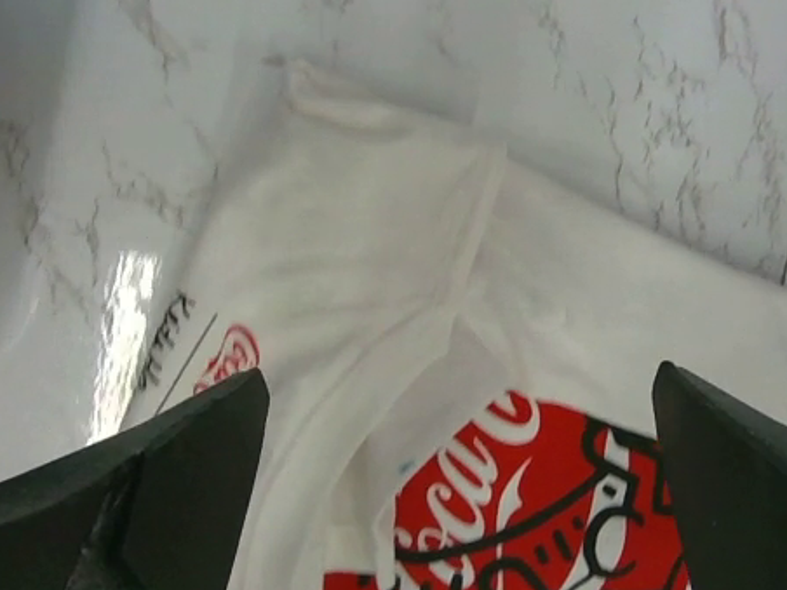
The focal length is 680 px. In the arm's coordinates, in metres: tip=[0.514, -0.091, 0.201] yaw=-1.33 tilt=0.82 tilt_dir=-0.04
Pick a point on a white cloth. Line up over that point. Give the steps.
White cloth: at (406, 275)
Spot straight below the gripper: (353, 299)
Error right in the image ≈ 0.025 m
Error up in the image ≈ 0.010 m
Image right, in the arm's axes = (cos(yaw), sin(yaw)) = (cos(-1.33), sin(-1.33)) = (0.238, -0.971)
Image up, in the arm's axes = (-sin(yaw), cos(yaw)) = (0.971, 0.238)
Move = error right * image right + error up * image up = 0.025 * (0.238, -0.971) + 0.010 * (0.971, 0.238) = (0.016, -0.022) m
Target = tip + move = (0.514, -0.091) + (0.016, -0.022) = (0.530, -0.113) m
Distance to move = sqrt(0.016^2 + (-0.022)^2) = 0.027 m
Already lined up (within 0.02 m)? 0.027 >= 0.02, so no
